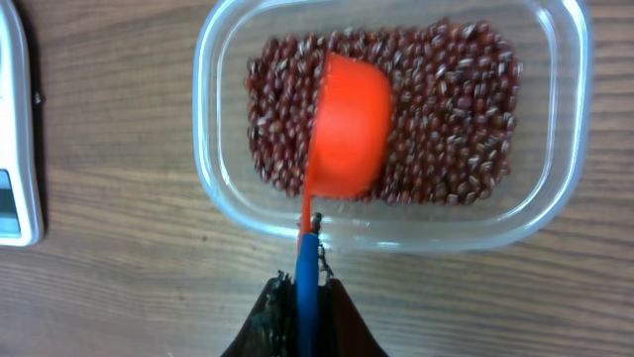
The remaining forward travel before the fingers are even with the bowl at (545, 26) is 127 mm.
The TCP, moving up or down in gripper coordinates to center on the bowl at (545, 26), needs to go 74 mm up.
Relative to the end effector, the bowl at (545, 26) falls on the right.
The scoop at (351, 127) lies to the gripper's right.
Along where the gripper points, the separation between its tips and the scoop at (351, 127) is 66 mm.
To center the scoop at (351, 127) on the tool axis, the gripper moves 16 mm to the right and 32 mm up.
